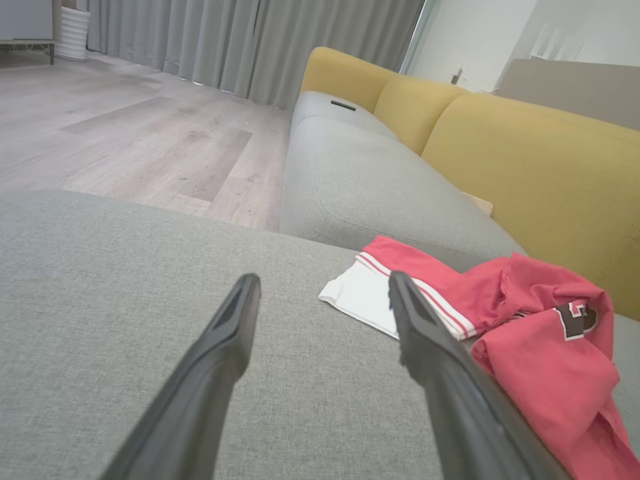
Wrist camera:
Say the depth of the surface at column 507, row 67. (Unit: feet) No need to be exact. 5 ft
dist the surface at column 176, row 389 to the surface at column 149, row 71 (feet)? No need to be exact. 12 ft
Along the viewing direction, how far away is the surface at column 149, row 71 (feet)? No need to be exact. 10 ft
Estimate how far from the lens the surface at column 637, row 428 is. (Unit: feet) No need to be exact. 1 ft
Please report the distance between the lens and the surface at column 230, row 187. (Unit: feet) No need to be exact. 5 ft
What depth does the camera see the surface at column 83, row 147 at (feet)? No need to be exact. 4 ft
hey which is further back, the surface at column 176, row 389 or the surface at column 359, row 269 the surface at column 359, row 269
